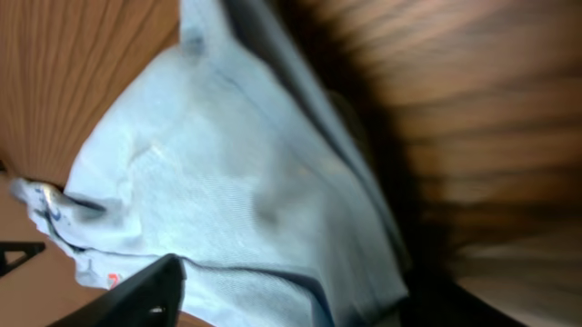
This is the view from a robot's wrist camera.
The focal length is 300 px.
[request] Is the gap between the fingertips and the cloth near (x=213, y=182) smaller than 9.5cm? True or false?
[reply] True
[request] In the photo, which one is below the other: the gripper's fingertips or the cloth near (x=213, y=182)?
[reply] The gripper's fingertips
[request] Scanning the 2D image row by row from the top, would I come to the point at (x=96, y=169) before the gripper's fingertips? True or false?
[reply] True
